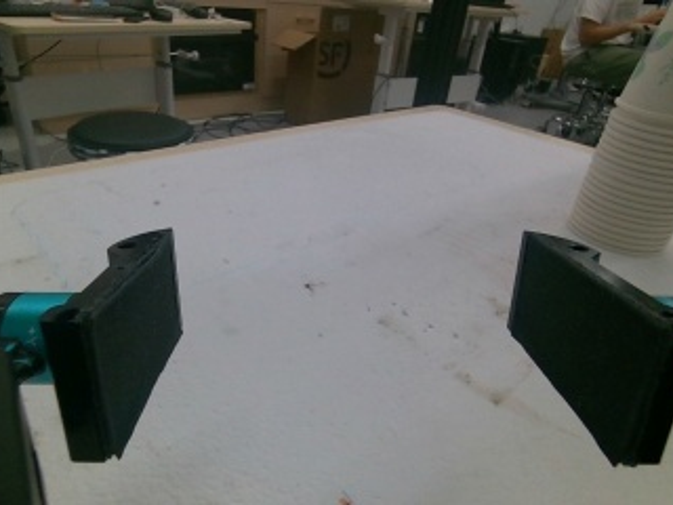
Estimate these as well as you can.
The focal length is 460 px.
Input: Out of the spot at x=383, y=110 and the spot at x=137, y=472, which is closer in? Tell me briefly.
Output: It looks like the spot at x=137, y=472 is nearer.
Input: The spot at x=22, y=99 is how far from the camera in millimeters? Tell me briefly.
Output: That's 1496 millimetres.
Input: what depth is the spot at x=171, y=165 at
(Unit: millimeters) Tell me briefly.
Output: Looks like 422 millimetres.
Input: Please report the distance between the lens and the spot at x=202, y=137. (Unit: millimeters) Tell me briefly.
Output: Somewhere near 2391 millimetres.
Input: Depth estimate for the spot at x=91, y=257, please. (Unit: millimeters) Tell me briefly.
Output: That's 279 millimetres.
